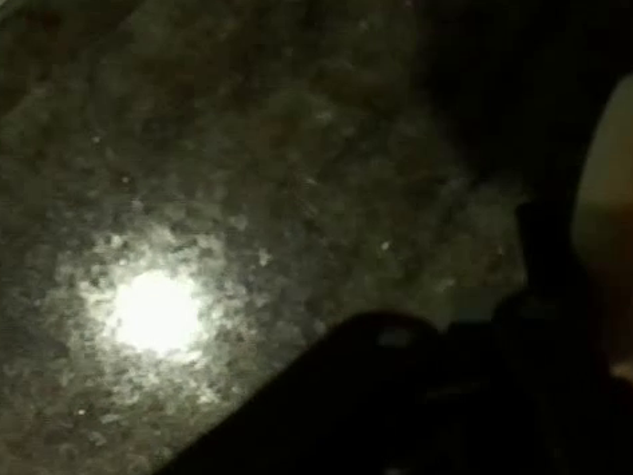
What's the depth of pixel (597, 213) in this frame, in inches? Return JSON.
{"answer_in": 5.7}
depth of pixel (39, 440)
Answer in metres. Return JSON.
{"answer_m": 0.204}
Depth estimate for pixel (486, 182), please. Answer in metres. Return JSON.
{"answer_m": 0.177}
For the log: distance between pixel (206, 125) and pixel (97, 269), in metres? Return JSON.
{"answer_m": 0.035}
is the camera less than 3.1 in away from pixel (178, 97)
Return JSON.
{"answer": false}
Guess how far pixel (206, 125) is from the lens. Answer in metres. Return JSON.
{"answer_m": 0.178}
